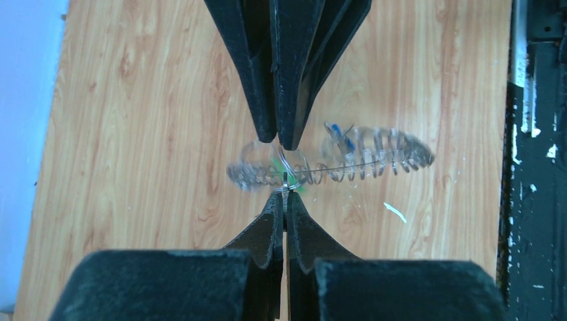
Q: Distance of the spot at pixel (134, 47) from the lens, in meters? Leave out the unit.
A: 0.481
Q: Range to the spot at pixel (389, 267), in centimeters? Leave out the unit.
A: 3.3
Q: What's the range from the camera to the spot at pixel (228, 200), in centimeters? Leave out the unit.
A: 40.8
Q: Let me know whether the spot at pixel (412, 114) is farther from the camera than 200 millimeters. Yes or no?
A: Yes
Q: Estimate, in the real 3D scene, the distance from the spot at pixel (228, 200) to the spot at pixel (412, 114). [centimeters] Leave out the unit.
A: 26.9
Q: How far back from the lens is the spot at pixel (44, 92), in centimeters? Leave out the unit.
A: 52.2
